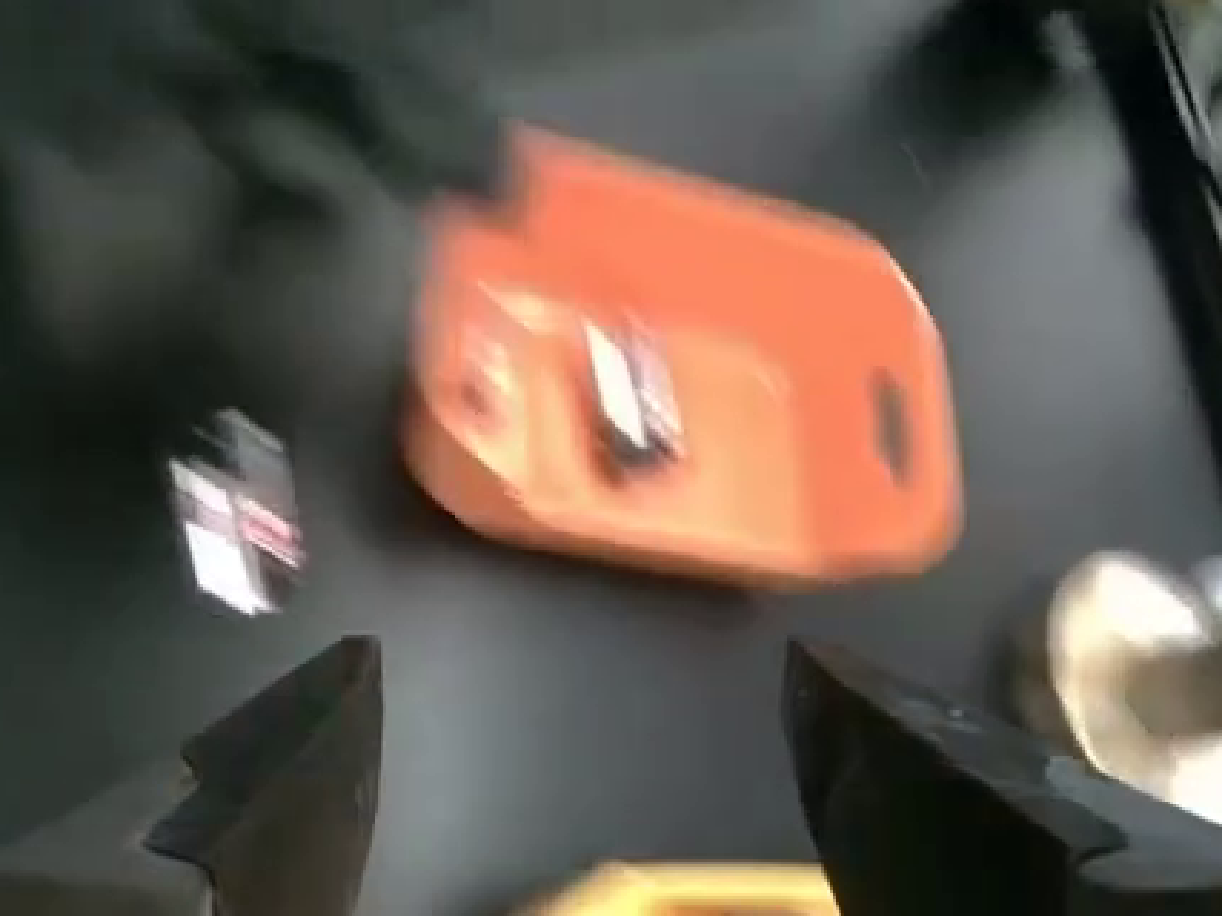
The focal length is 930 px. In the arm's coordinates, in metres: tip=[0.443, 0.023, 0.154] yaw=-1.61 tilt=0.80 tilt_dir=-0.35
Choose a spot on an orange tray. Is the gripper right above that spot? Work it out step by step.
Orange tray: pixel (676, 362)
Going straight down, the gripper lands at: (358, 798)
Gap right in the picture ≈ 0.099 m
Gap up in the picture ≈ 0.144 m
Picture right, in the arm's axes = (cos(yaw), sin(yaw)) = (cos(-1.61), sin(-1.61)) = (-0.039, -0.999)
Picture up, in the arm's axes = (-sin(yaw), cos(yaw)) = (0.999, -0.039)
Move = gap right × picture right + gap up × picture up = 0.099 × (-0.039, -0.999) + 0.144 × (0.999, -0.039) = (0.140, -0.105) m
Goal = tip + move = (0.443, 0.023) + (0.140, -0.105) = (0.583, -0.082) m
Distance to move = √(0.140² + (-0.105)²) = 0.175 m
Lined up (within 0.02 m)? 0.175 ≥ 0.02, so no
